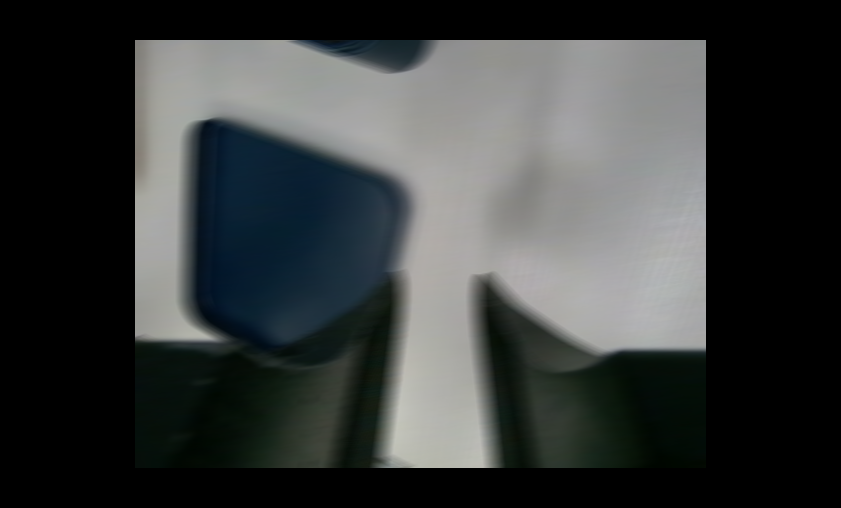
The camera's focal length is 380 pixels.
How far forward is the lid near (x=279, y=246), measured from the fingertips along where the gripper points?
9.9 centimeters

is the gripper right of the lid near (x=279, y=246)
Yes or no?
Yes

